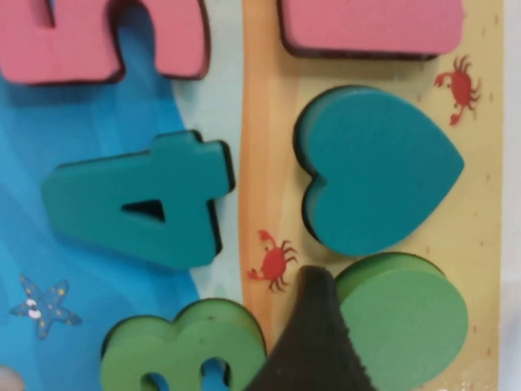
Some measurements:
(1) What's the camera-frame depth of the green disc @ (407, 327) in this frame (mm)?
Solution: 123 millimeters
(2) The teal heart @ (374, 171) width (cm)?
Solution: 3.7 centimeters
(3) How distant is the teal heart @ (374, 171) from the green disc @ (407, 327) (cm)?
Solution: 4.1 centimeters
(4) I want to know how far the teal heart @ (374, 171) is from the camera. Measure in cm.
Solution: 10.9 centimeters
